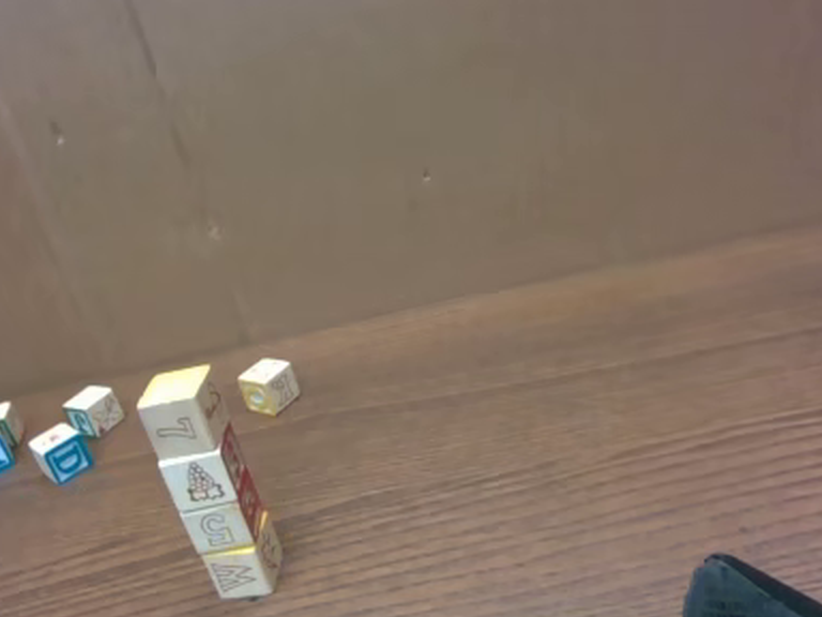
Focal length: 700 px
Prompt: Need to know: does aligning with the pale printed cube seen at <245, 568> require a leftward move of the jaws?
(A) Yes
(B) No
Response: A

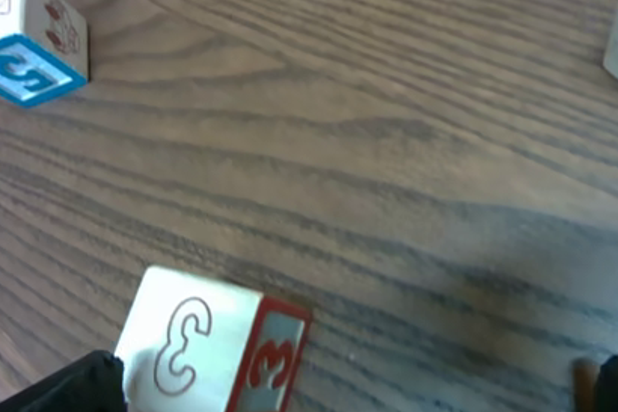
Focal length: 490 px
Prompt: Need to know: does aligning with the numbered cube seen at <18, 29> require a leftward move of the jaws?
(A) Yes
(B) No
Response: A

